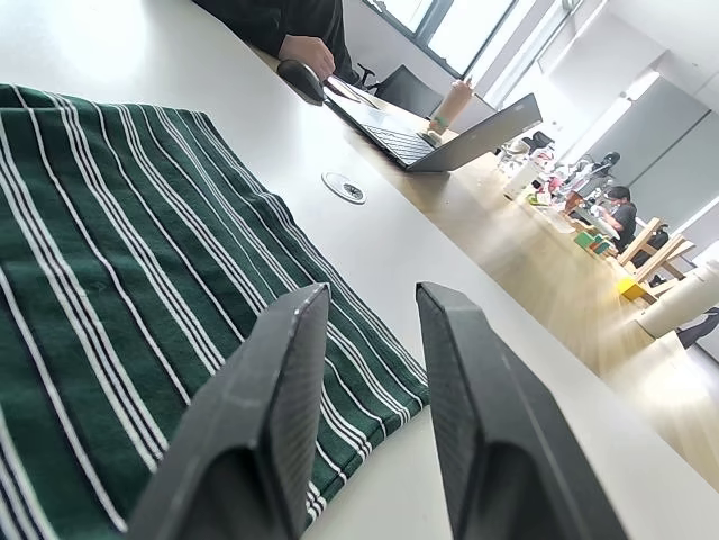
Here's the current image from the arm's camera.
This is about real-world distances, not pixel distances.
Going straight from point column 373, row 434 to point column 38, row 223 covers 20.0 centimetres.
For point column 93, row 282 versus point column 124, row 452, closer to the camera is point column 124, row 452.
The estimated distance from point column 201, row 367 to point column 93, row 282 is 6.3 centimetres.
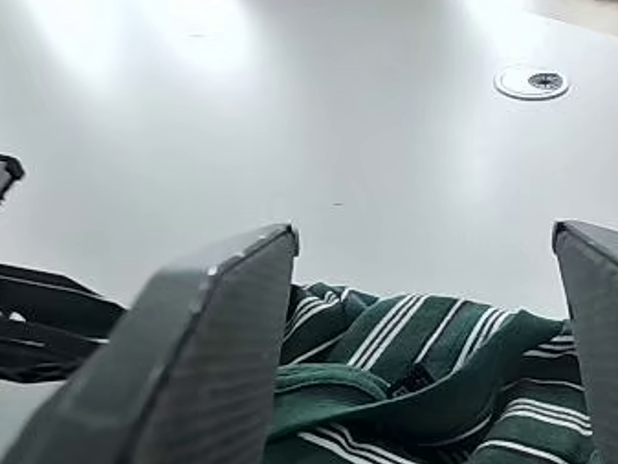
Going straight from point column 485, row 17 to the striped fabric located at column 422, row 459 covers 49.1 centimetres.
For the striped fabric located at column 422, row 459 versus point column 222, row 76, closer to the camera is the striped fabric located at column 422, row 459.
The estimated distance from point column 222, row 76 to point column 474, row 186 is 27.8 centimetres.
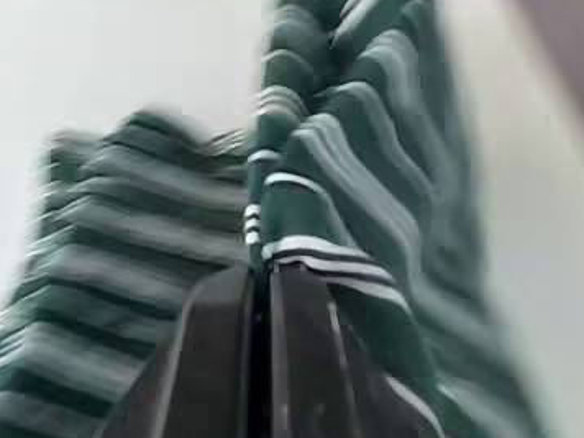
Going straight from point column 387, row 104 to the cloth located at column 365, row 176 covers 3.2 centimetres.
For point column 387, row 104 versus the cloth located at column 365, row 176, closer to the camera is the cloth located at column 365, row 176.
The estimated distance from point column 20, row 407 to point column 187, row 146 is 16.4 centimetres.
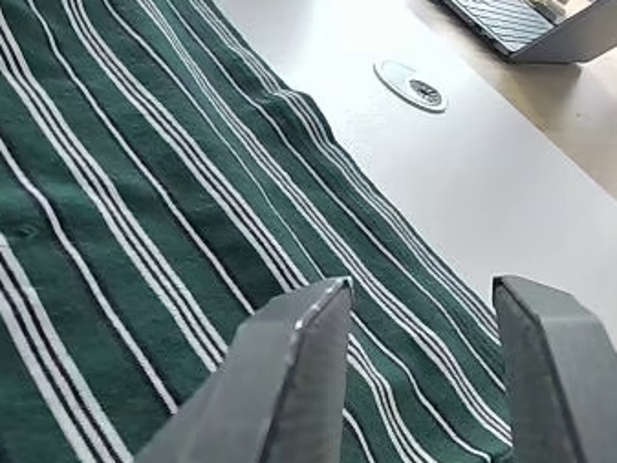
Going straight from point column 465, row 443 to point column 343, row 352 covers 11.6 centimetres.
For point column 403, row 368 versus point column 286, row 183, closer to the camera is point column 403, row 368.
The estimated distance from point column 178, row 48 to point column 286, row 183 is 9.2 centimetres.
